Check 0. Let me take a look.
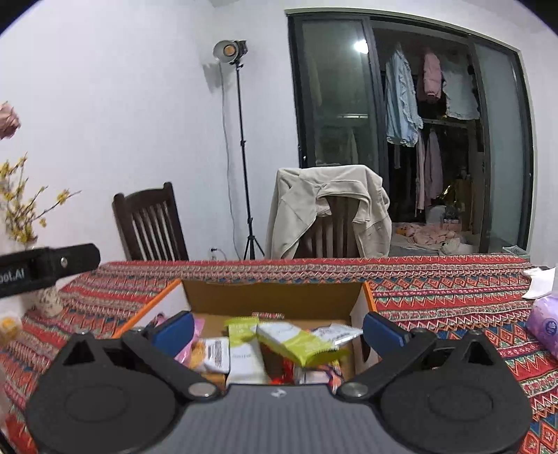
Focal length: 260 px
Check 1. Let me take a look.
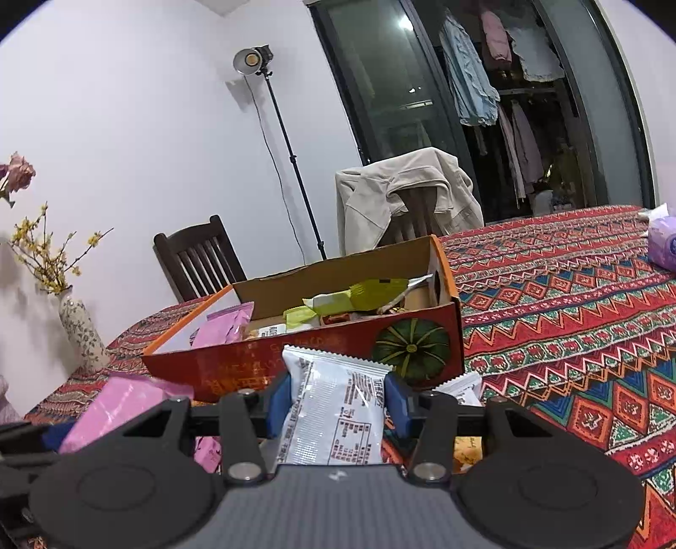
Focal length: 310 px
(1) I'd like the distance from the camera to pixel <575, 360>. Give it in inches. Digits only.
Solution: 7.8
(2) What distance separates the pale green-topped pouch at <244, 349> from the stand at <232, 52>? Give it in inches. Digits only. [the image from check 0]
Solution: 73.5
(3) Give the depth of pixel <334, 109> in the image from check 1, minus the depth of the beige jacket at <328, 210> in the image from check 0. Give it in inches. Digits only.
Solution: 21.0
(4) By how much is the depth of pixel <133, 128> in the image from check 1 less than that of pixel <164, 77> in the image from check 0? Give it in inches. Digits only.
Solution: 8.8
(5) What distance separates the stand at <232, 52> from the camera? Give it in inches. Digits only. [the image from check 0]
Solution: 54.7
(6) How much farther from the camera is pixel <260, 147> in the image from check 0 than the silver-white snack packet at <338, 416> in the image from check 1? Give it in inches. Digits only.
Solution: 65.2
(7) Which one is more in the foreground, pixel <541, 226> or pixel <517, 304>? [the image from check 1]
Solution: pixel <517, 304>
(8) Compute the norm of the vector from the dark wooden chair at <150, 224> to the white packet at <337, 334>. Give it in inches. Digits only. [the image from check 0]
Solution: 38.8
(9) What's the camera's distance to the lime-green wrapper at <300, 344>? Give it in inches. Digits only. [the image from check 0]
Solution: 10.5
